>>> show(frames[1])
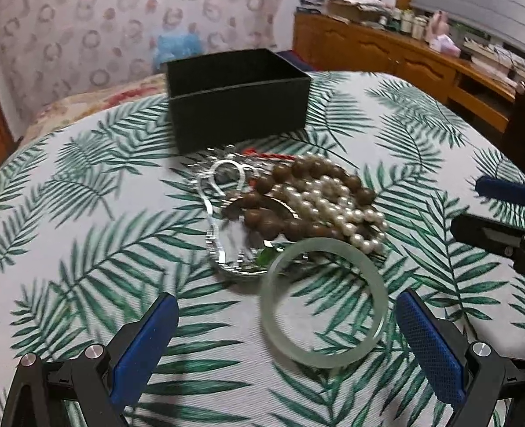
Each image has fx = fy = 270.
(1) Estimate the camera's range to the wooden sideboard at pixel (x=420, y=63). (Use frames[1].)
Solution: Along the camera's viewing axis, the wooden sideboard at pixel (x=420, y=63) is 1052 mm out.
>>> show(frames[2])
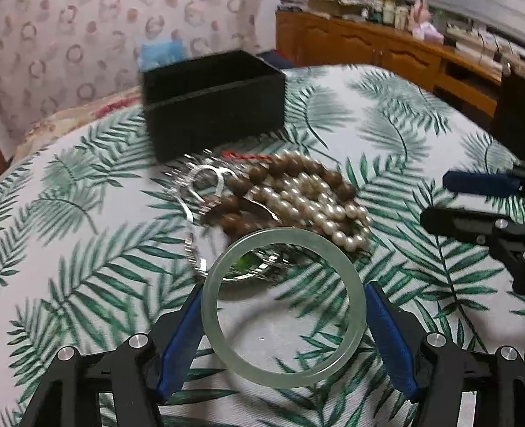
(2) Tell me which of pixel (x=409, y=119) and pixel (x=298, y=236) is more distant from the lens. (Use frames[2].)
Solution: Of the pair pixel (x=409, y=119) and pixel (x=298, y=236), the one farther out is pixel (x=409, y=119).
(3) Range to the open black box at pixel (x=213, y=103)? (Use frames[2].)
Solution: Seen from the camera, the open black box at pixel (x=213, y=103) lies at a depth of 209 mm.
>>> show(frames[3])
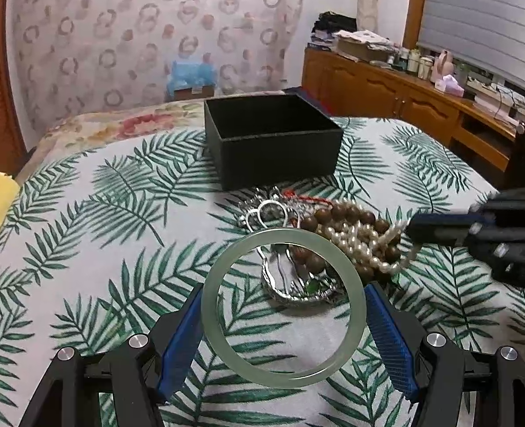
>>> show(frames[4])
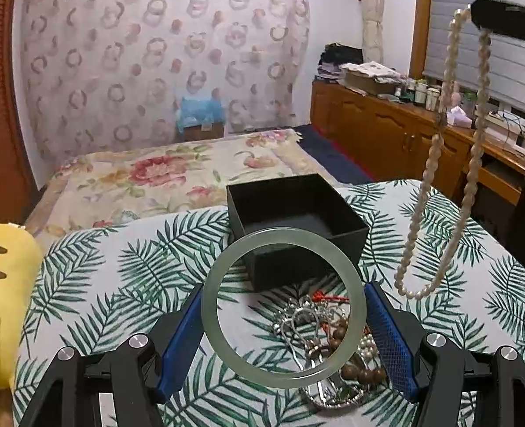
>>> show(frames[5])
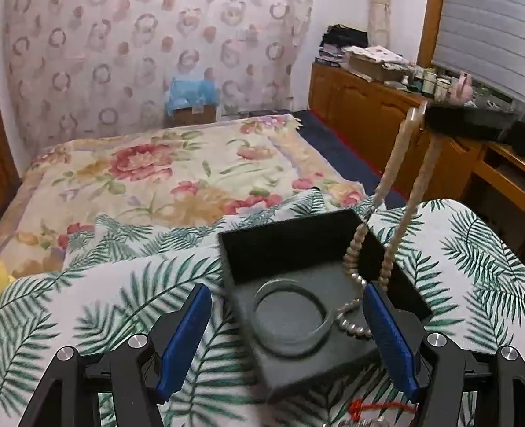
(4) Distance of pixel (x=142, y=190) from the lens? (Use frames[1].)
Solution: The camera sees pixel (x=142, y=190) at a depth of 205 mm.
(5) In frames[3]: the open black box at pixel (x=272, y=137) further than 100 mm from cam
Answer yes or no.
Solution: yes
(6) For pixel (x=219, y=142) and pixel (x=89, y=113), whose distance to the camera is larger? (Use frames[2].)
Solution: Comparing pixel (x=219, y=142) with pixel (x=89, y=113), the object at greater depth is pixel (x=89, y=113).
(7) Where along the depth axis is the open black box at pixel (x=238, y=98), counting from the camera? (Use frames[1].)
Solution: The open black box at pixel (x=238, y=98) lies at roughly 211 mm from the camera.
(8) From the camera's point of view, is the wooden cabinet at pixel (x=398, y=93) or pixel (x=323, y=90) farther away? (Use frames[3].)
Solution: Of pixel (x=323, y=90) and the wooden cabinet at pixel (x=398, y=93), the one farther from the camera is pixel (x=323, y=90).
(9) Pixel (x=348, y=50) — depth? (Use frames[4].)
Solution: The estimated depth of pixel (x=348, y=50) from the camera is 1846 mm.
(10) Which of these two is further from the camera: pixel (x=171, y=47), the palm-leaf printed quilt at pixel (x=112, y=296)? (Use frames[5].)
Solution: Comparing the palm-leaf printed quilt at pixel (x=112, y=296) and pixel (x=171, y=47), the more distant object is pixel (x=171, y=47).
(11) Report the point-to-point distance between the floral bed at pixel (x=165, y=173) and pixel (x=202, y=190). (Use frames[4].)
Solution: Between the floral bed at pixel (x=165, y=173) and pixel (x=202, y=190), the distance is 245 mm.
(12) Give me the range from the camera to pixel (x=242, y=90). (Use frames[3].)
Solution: In camera coordinates, pixel (x=242, y=90) has a depth of 2076 mm.
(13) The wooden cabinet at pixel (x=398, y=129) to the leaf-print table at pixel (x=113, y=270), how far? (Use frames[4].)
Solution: distance from the wooden cabinet at pixel (x=398, y=129) to the leaf-print table at pixel (x=113, y=270) is roughly 1620 mm
